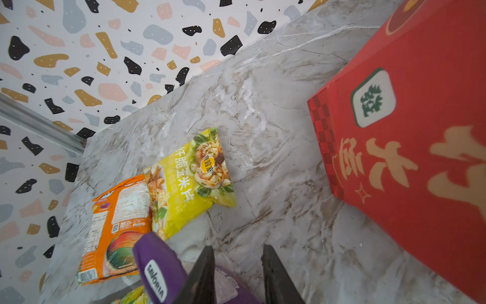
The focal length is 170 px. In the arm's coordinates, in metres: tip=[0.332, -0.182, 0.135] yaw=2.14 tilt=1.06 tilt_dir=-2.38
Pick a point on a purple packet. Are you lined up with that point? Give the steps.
Purple packet: at (162, 272)
Going straight down, the gripper lands at: (273, 266)
Gap right in the image ≈ -0.045 m
Gap up in the image ≈ -0.006 m
Image right, in the arm's axes = (cos(yaw), sin(yaw)) = (cos(2.14), sin(2.14)) = (-0.539, 0.842)
Image up, in the arm's axes = (-sin(yaw), cos(yaw)) = (-0.842, -0.539)
Move = gap right × image right + gap up × image up = -0.045 × (-0.539, 0.842) + (-0.006) × (-0.842, -0.539) = (0.029, -0.035) m
New position = tip + move = (0.332, -0.182) + (0.029, -0.035) = (0.361, -0.217) m
Length of the move = √(0.029² + (-0.035)²) = 0.045 m
Lined up (within 0.02 m)? 0.045 ≥ 0.02, so no
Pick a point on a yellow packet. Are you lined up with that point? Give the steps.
Yellow packet: at (188, 181)
Going straight down, the gripper lands at: (273, 266)
Gap right in the image ≈ -0.097 m
Gap up in the image ≈ 0.094 m
Image right, in the arm's axes = (cos(yaw), sin(yaw)) = (cos(2.14), sin(2.14)) = (-0.539, 0.842)
Image up, in the arm's axes = (-sin(yaw), cos(yaw)) = (-0.842, -0.539)
Move = gap right × image right + gap up × image up = -0.097 × (-0.539, 0.842) + 0.094 × (-0.842, -0.539) = (-0.027, -0.132) m
New position = tip + move = (0.332, -0.182) + (-0.027, -0.132) = (0.305, -0.314) m
Length of the move = √((-0.027)² + (-0.132)²) = 0.135 m
Lined up (within 0.02 m)? 0.135 ≥ 0.02, so no
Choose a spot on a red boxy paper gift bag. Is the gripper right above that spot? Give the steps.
Red boxy paper gift bag: at (399, 111)
Going straight down, the gripper lands at: (273, 266)
Gap right in the image ≈ 0.093 m
Gap up in the image ≈ 0.058 m
Image right, in the arm's axes = (cos(yaw), sin(yaw)) = (cos(2.14), sin(2.14)) = (-0.539, 0.842)
Image up, in the arm's axes = (-sin(yaw), cos(yaw)) = (-0.842, -0.539)
Move = gap right × image right + gap up × image up = 0.093 × (-0.539, 0.842) + 0.058 × (-0.842, -0.539) = (-0.099, 0.047) m
New position = tip + move = (0.332, -0.182) + (-0.099, 0.047) = (0.233, -0.135) m
Length of the move = √((-0.099)² + 0.047²) = 0.110 m
Lined up (within 0.02 m)? 0.110 ≥ 0.02, so no
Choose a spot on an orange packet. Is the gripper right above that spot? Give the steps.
Orange packet: at (122, 210)
Going straight down, the gripper lands at: (273, 266)
Gap right in the image ≈ -0.231 m
Gap up in the image ≈ 0.077 m
Image right, in the arm's axes = (cos(yaw), sin(yaw)) = (cos(2.14), sin(2.14)) = (-0.539, 0.842)
Image up, in the arm's axes = (-sin(yaw), cos(yaw)) = (-0.842, -0.539)
Move = gap right × image right + gap up × image up = -0.231 × (-0.539, 0.842) + 0.077 × (-0.842, -0.539) = (0.060, -0.236) m
New position = tip + move = (0.332, -0.182) + (0.060, -0.236) = (0.392, -0.418) m
Length of the move = √(0.060² + (-0.236)²) = 0.244 m
Lined up (within 0.02 m)? 0.244 ≥ 0.02, so no
